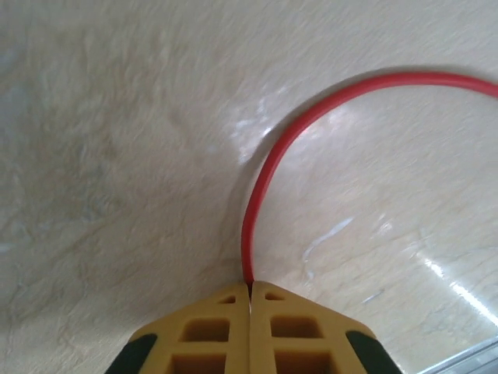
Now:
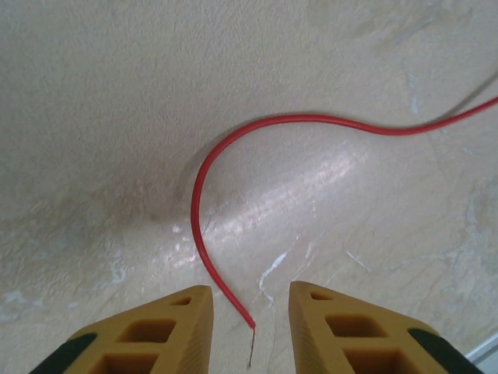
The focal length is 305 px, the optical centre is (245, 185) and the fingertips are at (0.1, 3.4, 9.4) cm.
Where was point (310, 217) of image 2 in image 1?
[400, 175]
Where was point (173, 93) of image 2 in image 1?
out of view
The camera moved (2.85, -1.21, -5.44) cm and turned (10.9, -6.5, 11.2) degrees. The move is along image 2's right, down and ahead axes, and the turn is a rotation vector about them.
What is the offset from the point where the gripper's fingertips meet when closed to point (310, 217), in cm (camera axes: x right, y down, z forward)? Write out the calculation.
In image 1: (400, 175)
Lens distortion: small
Without the rotation = (400, 175) rotated by (-10.9, 6.5, -11.2) degrees = (447, 199)
Shift in x = 447 - 310 = 137 px
Pixels from centre = 447 - 245 = 202 px
Depth = (focal length · move right - pixels from centre · move ahead) / shift = (305 · 2.85 - 202 · (-5.44)) / 137 = (869.25 - (-1098.88)) / 137 = 1968.13 / 137 = 14.4 cm
Right of the camera = (x - centre x) · depth / focal length = (310 - 245) · 14.4 / 305 = 3.1 cm
Down from the camera = (y - centre y) · depth / focal length = (217 - 185) · 14.4 / 305 = 1.5 cm
From the fingertips = (right, down, depth) - fingertips = (3.1, 1.5, 14.4) - (0.1, 3.4, 9.4) = (3.0, -1.9, 5.0) cm
Between the fingers? no
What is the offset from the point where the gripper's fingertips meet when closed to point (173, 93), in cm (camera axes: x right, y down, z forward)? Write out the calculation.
In image 1: out of view, so can't triangulate
Depth by eye ≈ 11.1 cm
Right of the camera = (x - centre x) · depth / focal length = (173 - 245) · 11.1 / 305 = -2.6 cm
Down from the camera = (y - centre y) · depth / focal length = (93 - 185) · 11.1 / 305 = -3.3 cm
From the fingertips = (right, down, depth) - fingertips = (-2.6, -3.3, 11.1) - (0.1, 3.4, 9.4) = (-2.7, -6.7, 1.7) cm
Between the fingers? no
